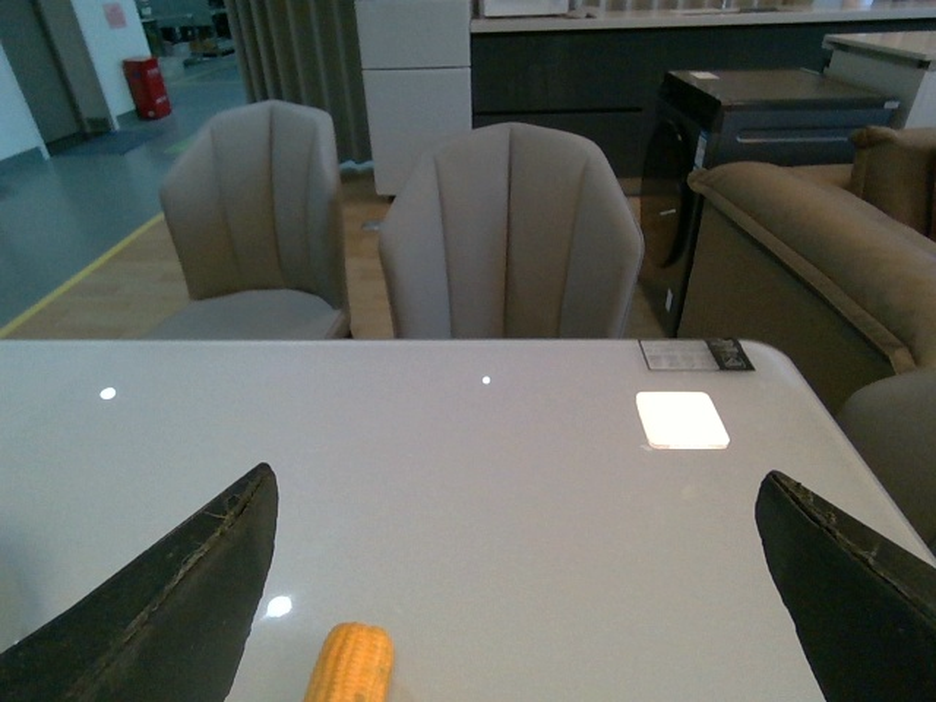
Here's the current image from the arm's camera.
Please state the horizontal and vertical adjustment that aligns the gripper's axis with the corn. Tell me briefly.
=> Needs 8.0 cm left and 28.3 cm down to point at the corn.
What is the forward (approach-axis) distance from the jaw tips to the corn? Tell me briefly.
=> Roughly 14.9 cm.
